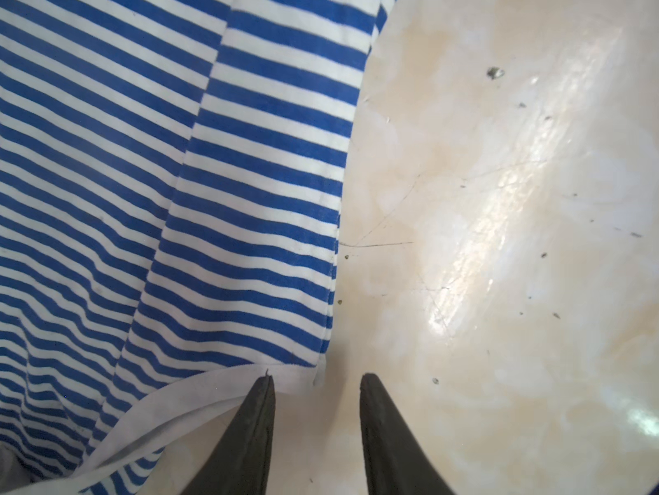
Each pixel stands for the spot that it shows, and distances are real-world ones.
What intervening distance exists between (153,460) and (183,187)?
4.92 inches

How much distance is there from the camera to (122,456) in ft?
0.407

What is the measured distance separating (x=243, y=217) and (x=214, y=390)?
7.3cm

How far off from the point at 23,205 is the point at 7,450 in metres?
0.141

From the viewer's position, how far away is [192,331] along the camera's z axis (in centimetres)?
11.7

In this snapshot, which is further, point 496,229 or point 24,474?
point 24,474

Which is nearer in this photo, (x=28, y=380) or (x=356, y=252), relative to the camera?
(x=356, y=252)

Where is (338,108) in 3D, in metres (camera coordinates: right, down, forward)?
(0.003, -0.046, 0.098)

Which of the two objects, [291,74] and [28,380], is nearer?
[291,74]

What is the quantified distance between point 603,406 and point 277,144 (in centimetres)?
15.0

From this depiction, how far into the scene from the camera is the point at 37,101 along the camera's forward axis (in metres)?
0.112

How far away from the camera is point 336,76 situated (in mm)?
95

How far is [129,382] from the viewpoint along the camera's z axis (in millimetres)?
124

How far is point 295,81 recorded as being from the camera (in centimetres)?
9.4

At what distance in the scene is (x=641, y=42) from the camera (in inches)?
3.44

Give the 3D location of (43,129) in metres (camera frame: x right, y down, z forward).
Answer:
(-0.128, -0.049, 0.114)

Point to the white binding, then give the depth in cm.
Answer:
(179, 398), 12.1 cm

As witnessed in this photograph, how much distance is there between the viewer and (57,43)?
106mm
